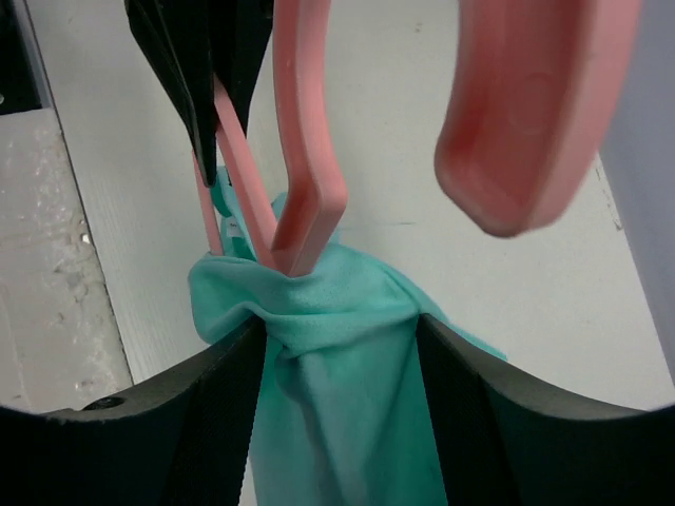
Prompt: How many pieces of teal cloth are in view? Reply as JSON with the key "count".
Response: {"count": 1}

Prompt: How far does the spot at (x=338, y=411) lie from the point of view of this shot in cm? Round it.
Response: Maybe 13 cm.

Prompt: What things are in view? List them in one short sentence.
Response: There is a teal cloth, some pink plastic parts, black gripper fingers and a pale surface behind them.

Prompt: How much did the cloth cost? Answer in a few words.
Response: Can't tell from the photo.

